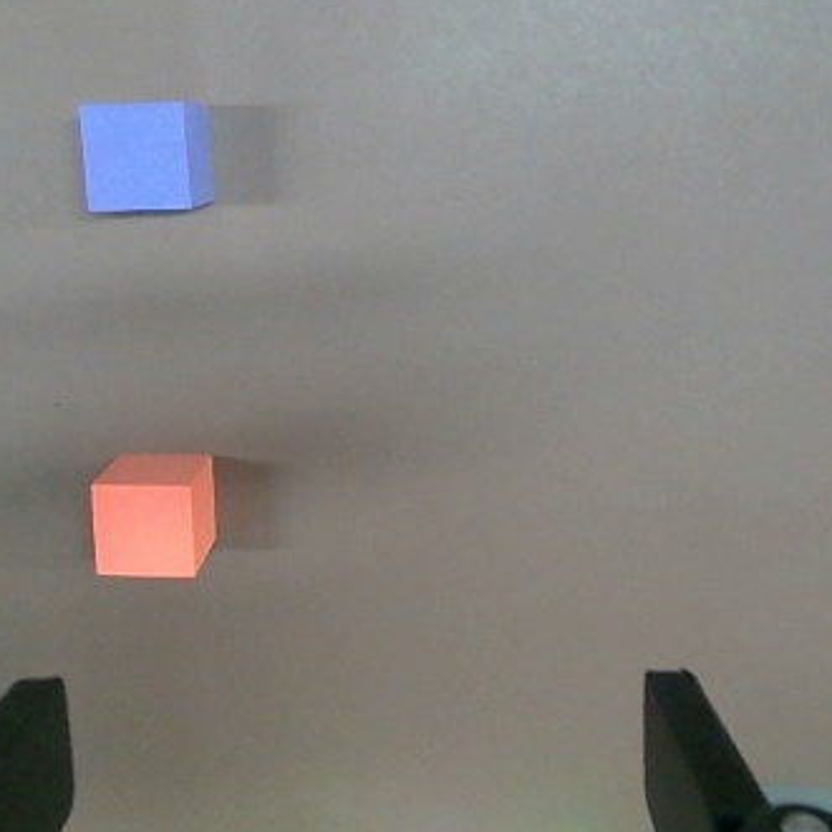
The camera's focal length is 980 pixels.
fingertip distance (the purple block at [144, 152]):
0.44 m
